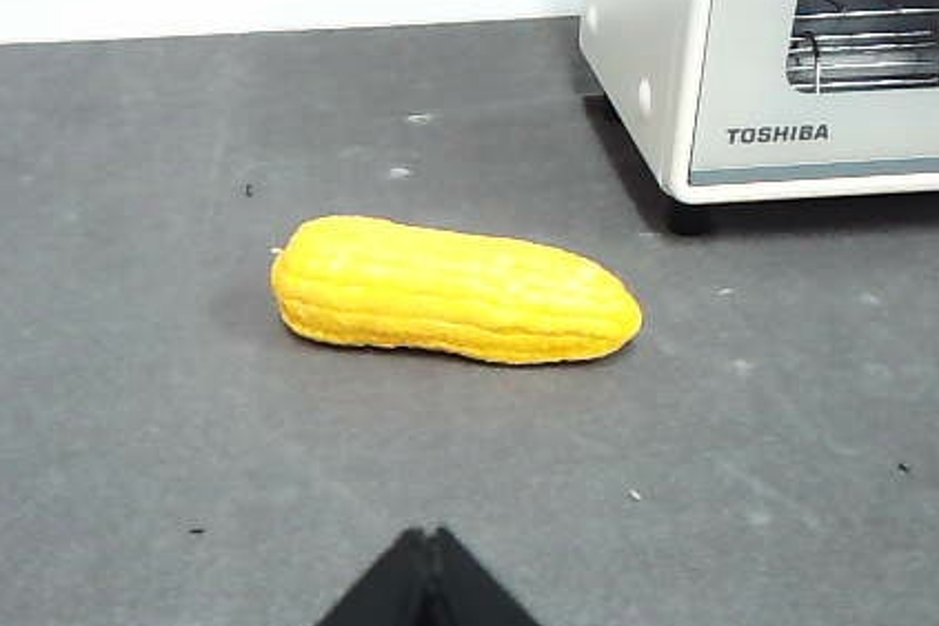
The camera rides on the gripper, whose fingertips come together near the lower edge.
tool tip to the yellow corn cob at (356, 280), distance please
[cm]

~24.0 centimetres

